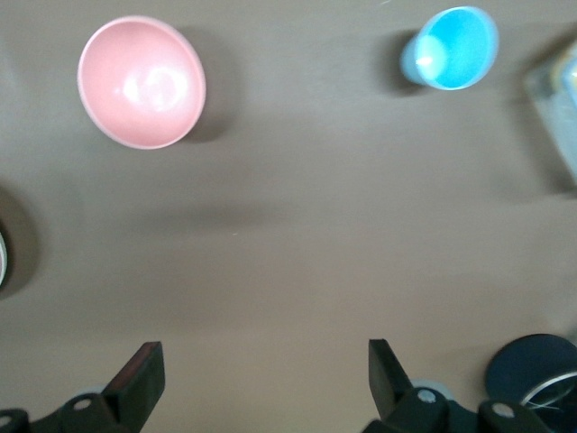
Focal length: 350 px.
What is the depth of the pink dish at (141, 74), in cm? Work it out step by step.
Physical size ≈ 13.9 cm
Edges: (77, 82), (205, 82)
Size in pixels = 205 - 77 = 128 px
Depth = focal length × physical size / size in pixels = 350 × 13.9 / 128 = 38.0 cm
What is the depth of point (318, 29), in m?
0.42
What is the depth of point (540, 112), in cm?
45.2
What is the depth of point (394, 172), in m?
0.47
